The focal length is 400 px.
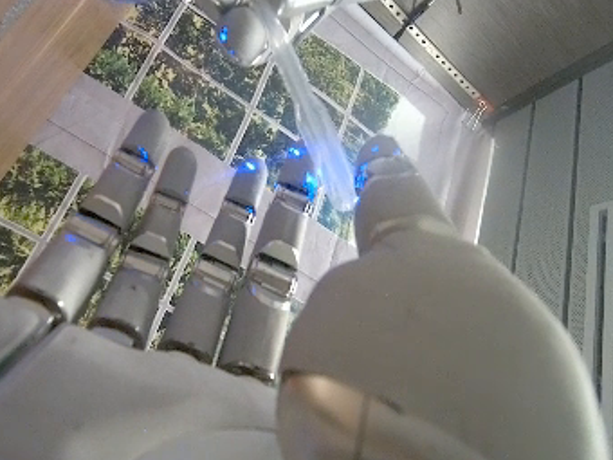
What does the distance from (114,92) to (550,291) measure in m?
1.552

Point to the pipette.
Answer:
(316, 125)

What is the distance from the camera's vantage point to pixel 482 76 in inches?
93.37

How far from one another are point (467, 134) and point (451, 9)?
51.15 inches

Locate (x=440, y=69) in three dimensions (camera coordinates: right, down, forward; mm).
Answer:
(672, -768, 2309)

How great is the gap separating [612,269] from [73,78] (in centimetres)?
164.7

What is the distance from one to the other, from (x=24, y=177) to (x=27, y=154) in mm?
35

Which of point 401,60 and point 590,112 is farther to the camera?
point 590,112

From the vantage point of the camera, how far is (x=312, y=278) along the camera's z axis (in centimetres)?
76.5

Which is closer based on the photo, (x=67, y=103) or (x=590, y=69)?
(x=67, y=103)

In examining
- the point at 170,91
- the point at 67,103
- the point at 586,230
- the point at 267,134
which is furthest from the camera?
the point at 586,230

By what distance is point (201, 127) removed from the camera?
28.43 inches

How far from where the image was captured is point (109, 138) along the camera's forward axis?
24.53 inches

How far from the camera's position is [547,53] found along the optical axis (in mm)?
2175

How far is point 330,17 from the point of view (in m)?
0.971

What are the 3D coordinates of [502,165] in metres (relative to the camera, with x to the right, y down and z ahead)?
(0.903, -0.277, 2.128)

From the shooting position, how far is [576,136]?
191.4 cm

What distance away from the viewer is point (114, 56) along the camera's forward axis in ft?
2.218
